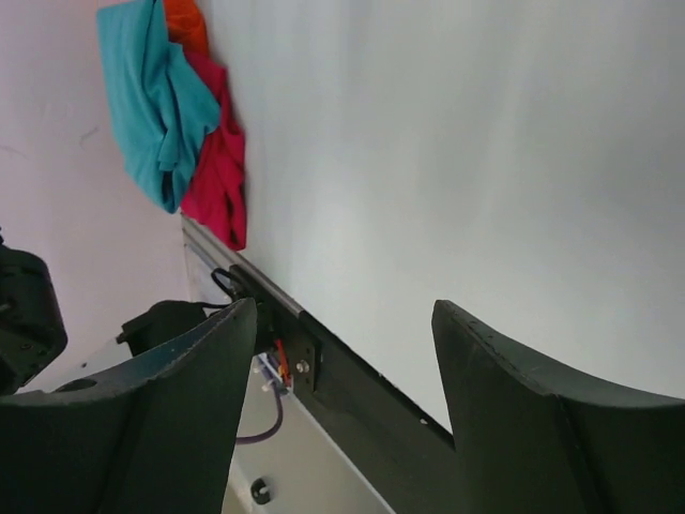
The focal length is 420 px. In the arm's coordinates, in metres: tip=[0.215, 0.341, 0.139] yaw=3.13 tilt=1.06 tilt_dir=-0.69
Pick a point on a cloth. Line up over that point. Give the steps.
Cloth: at (165, 111)
Going straight down, the gripper lands at: (534, 249)
Gap right in the image: about -0.366 m
Gap up in the image: about 0.076 m
Image right, in the arm's axes = (cos(yaw), sin(yaw)) = (cos(3.13), sin(3.13)) = (-1.000, 0.012)
Image up, in the arm's axes = (-sin(yaw), cos(yaw)) = (-0.012, -1.000)
Move = gap right * image right + gap up * image up = -0.366 * (-1.000, 0.012) + 0.076 * (-0.012, -1.000) = (0.365, -0.080) m
New position = tip + move = (0.215, 0.341) + (0.365, -0.080) = (0.580, 0.261) m
Distance to move = sqrt(0.365^2 + (-0.080)^2) = 0.374 m
Lined up already (within 0.02 m)? 0.374 >= 0.02, so no
